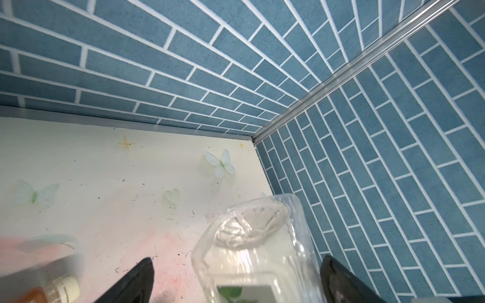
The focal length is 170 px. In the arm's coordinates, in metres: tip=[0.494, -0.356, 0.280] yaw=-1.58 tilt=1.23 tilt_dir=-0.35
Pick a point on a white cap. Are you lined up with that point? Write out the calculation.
White cap: at (66, 284)
Where the gripper would land if lowered straight down: (111, 287)
Error right in the picture ≈ -0.055 m
Error up in the picture ≈ 0.000 m
Picture right, in the arm's axes = (cos(yaw), sin(yaw)) = (cos(-1.58), sin(-1.58)) = (-0.009, -1.000)
Picture up, in the arm's axes = (-sin(yaw), cos(yaw)) = (1.000, -0.009)
Move = error right × picture right + error up × picture up = -0.055 × (-0.009, -1.000) + 0.000 × (1.000, -0.009) = (0.000, 0.055) m
Goal = tip + move = (0.494, -0.356) + (0.000, 0.055) = (0.494, -0.301) m
Distance to move = √(0.000² + 0.055²) = 0.055 m
Lined up (within 0.02 m)? 0.055 ≥ 0.02, so no
